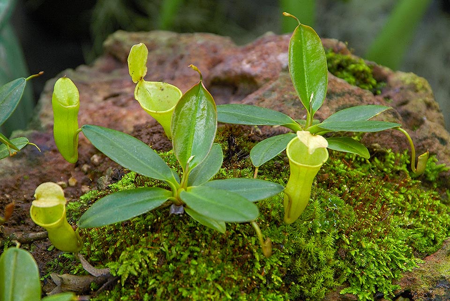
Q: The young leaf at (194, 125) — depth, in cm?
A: approx. 49.7 centimetres
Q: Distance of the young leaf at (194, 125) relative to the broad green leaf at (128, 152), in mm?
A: approx. 57 millimetres
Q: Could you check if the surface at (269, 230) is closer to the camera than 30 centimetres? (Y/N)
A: N
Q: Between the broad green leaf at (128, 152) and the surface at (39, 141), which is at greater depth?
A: the surface at (39, 141)
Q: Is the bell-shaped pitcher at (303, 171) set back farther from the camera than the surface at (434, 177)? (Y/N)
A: N
